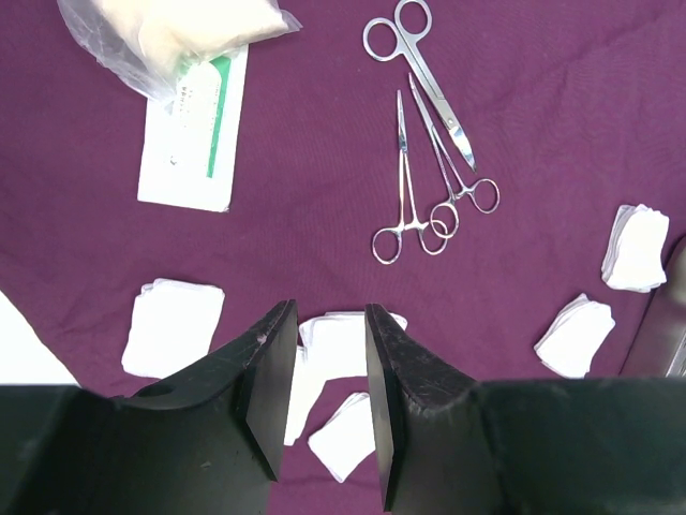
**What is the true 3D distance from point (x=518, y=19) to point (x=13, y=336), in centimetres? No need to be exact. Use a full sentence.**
Measured in 3D, the distance from point (x=518, y=19) to point (x=13, y=336) is 42 cm.

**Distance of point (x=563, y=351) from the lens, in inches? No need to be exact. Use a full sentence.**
The distance between the lens and point (x=563, y=351) is 15 in.

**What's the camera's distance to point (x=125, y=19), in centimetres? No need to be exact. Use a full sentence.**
Measured from the camera, point (x=125, y=19) is 23 cm away.

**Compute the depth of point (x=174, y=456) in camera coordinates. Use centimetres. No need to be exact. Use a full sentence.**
From where the picture was taken, point (x=174, y=456) is about 5 cm away.

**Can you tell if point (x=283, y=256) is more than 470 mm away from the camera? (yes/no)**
No

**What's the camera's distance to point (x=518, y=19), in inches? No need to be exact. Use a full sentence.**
From the viewpoint of this photo, point (x=518, y=19) is 12 in away.

